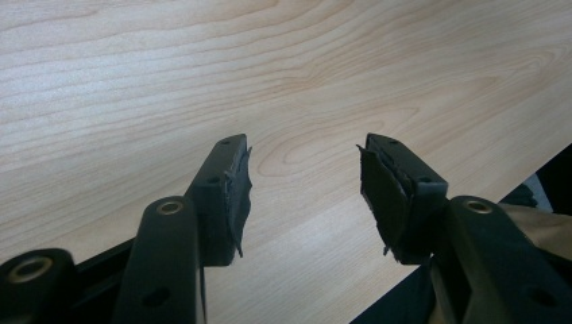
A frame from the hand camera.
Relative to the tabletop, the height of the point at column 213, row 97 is 0.0 cm.
